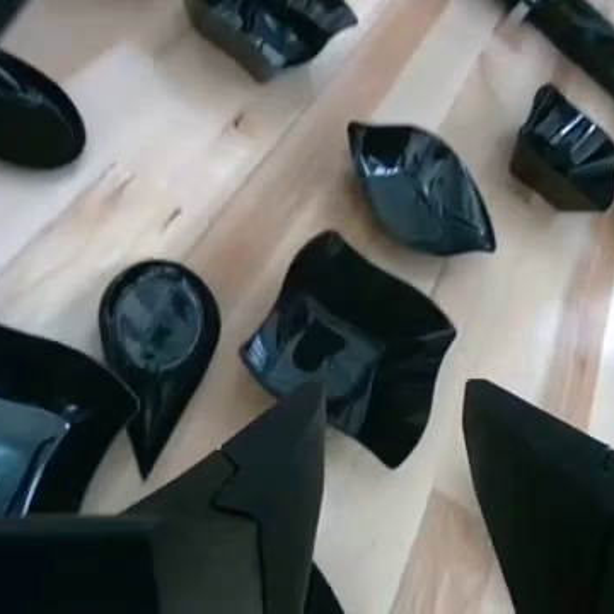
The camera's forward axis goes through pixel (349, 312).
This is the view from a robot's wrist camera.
Measured from the camera, what are the coordinates of the round-ended teardrop along x right, y down, z forward? Please use m.
(-0.081, 0.005, 0.233)
